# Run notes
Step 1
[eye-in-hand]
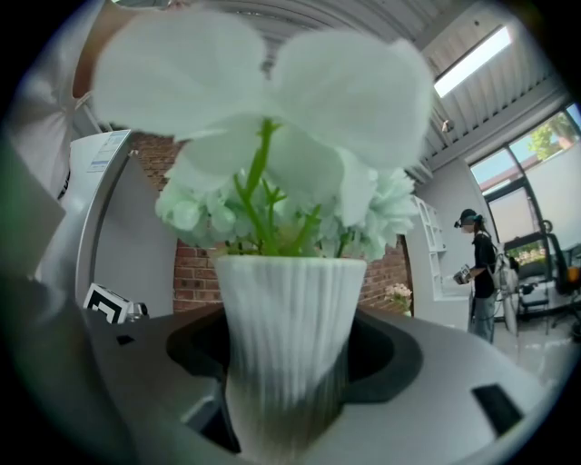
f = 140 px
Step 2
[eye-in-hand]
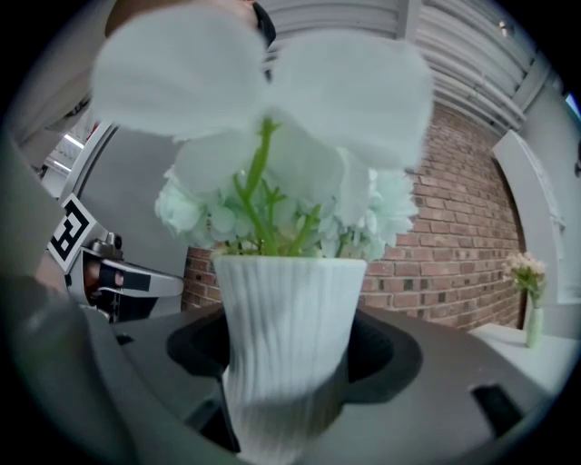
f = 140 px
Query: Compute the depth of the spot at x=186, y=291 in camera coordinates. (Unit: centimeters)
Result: 58.8 centimetres from the camera.
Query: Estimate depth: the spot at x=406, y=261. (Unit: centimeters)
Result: Approximately 42.9 centimetres.
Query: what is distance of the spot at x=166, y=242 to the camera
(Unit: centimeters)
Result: Close to 46.0 centimetres.
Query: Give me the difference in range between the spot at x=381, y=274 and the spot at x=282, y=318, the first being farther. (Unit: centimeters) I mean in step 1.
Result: Estimated 107.8 centimetres.
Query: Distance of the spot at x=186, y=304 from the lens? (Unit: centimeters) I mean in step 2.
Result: Approximately 57.1 centimetres.
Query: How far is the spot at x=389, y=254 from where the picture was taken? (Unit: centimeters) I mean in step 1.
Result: It's 125.1 centimetres away.
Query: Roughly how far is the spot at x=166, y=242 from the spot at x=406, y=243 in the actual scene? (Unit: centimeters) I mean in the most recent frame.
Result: It's about 97.9 centimetres.
